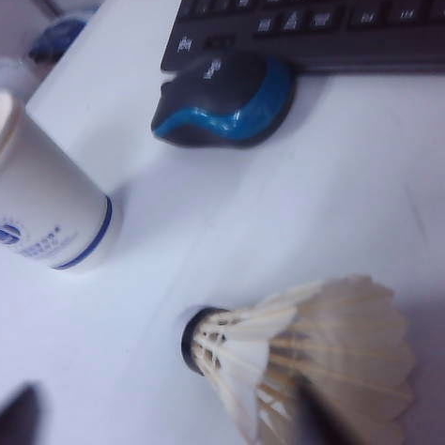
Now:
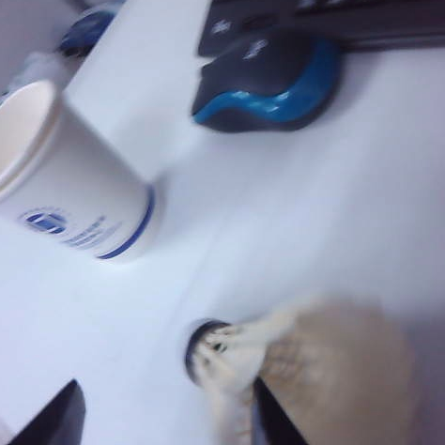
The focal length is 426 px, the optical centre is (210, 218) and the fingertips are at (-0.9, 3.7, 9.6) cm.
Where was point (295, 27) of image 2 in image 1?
[251, 50]
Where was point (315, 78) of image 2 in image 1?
[268, 99]
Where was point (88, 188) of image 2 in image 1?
[44, 199]
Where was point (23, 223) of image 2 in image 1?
out of view
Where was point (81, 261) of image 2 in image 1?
[37, 271]
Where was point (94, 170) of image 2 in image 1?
[50, 182]
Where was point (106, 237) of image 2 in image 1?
[62, 248]
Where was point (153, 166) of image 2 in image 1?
[113, 178]
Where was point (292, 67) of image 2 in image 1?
[246, 88]
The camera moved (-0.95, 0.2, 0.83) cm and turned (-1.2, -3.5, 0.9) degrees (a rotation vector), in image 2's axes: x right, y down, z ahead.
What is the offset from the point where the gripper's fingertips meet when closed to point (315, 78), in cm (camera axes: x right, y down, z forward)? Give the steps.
In image 1: (268, 99)
Lens distortion: small
With the camera's turn undone = (268, 99) rotated by (1.2, 3.5, -0.9) degrees = (293, 87)
Disparity in x = 293 − 315 = -22 px
Pixels from centre = 293 − 210 = 83 px
Depth = (focal length × move right − pixels from centre × move ahead) ÷ disparity = (426 × (-0.95) − 83 × 0.83) ÷ (-22) = (-404.7 − 68.89) ÷ (-22) = -473.59 ÷ (-22) = 21.5 cm
Right of the camera = (x − centre x) × depth ÷ focal length = (315 − 210) × 21.5 ÷ 426 = 5.3 cm
Down from the camera = (y − centre y) × depth ÷ focal length = (78 − 218) × 21.5 ÷ 426 = -7.1 cm
From the fingertips = (right, down, depth) − fingertips = (5.3, -7.1, 21.5) − (-0.9, 3.7, 9.6) = (6.2, -10.8, 11.9) cm
Would closing now pinch that exact spot? no
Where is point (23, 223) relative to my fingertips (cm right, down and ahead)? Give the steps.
In image 1: out of view, so can't triangulate
Depth ≈ 20.8 cm
Right of the camera = (x − centre x) × depth ÷ focal length = (23 − 210) × 20.8 ÷ 426 = -9.1 cm
Down from the camera = (y − centre y) × depth ÷ focal length = (223 − 218) × 20.8 ÷ 426 = 0.2 cm
From the fingertips = (right, down, depth) − fingertips = (-9.1, 0.2, 20.8) − (-0.9, 3.7, 9.6) = (-8.2, -3.5, 11.2) cm
Would closing now pinch that exact spot? no
